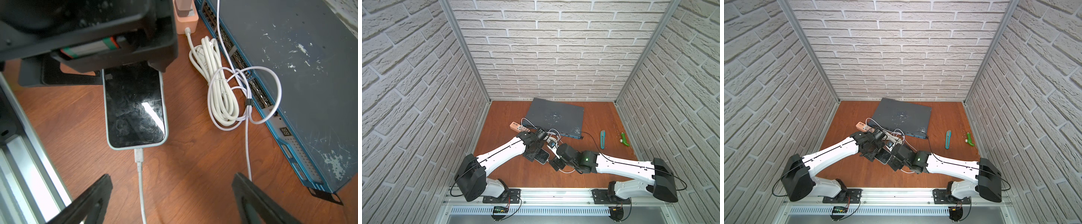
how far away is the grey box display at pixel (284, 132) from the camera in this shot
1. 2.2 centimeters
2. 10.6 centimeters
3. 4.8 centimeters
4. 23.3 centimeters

4

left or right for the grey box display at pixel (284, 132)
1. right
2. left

1

